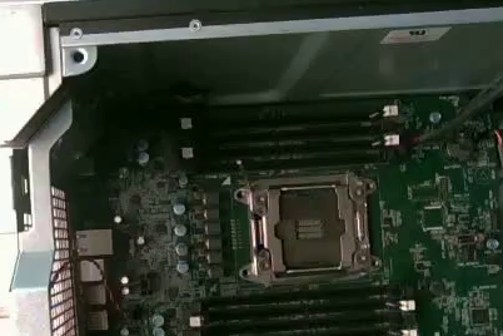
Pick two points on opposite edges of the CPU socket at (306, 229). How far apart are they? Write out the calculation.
Physical size ~ 8.4 cm
Opposite edges: (250, 233), (367, 225)
Size in pixels = sqrt((367 - 250)**2 + (233 - 225)**2) = 117 px
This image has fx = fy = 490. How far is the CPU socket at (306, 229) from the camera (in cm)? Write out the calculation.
Depth = focal length * physical size / size in pixels = 490 * 8.4 / 117 = 35.2 cm
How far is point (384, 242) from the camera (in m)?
0.358
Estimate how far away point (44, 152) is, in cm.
22.2
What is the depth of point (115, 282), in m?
0.356
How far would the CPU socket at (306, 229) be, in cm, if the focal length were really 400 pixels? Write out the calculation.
Depth = focal length * physical size / size in pixels = 400 * 8.4 / 117 = 28.7 cm
